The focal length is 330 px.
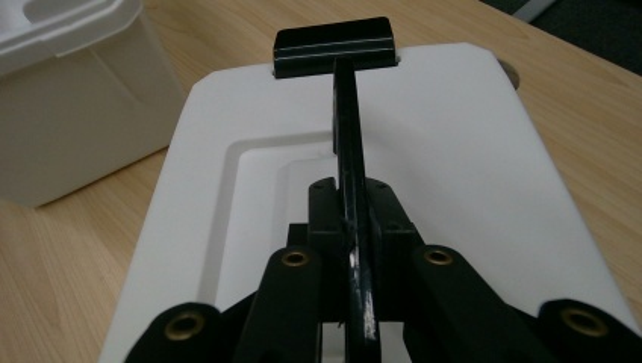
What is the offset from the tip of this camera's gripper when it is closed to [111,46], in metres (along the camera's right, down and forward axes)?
(-0.136, -0.089, 0.086)

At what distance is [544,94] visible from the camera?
0.29 meters

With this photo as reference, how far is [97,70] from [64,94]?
0.088 feet

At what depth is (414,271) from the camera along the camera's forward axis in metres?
0.07

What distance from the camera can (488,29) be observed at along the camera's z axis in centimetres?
32.9

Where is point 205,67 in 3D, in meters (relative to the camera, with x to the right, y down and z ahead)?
(-0.118, -0.117, 0.336)

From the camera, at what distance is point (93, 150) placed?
25.2cm

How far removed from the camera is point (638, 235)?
8.90 inches

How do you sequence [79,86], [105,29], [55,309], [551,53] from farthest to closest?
1. [551,53]
2. [55,309]
3. [79,86]
4. [105,29]

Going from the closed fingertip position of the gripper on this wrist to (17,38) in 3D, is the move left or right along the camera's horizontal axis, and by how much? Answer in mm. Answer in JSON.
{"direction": "left", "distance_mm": 168}

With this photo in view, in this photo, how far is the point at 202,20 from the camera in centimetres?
37.1

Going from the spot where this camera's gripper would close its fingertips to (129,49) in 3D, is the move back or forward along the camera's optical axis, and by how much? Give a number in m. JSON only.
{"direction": "forward", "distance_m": 0.093}

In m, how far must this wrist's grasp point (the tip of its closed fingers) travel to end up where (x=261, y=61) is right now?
0.27

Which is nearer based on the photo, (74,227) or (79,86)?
(79,86)

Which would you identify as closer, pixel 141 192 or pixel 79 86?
pixel 79 86

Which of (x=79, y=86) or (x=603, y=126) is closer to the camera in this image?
(x=79, y=86)

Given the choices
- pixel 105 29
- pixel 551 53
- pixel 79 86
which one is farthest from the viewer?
pixel 551 53

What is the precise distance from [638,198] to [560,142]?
2.47 inches

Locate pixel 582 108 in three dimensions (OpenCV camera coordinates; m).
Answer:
(0.223, -0.062, 0.278)

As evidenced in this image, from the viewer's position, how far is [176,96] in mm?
254

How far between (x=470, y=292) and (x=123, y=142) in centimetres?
27.6

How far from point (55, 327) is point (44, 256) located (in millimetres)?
58

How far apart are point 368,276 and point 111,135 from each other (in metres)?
0.25

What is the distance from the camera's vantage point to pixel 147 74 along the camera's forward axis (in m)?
0.23

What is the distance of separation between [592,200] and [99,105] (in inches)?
14.16

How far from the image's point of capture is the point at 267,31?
0.35m

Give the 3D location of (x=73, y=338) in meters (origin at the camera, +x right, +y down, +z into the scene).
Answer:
(-0.170, 0.108, 0.225)
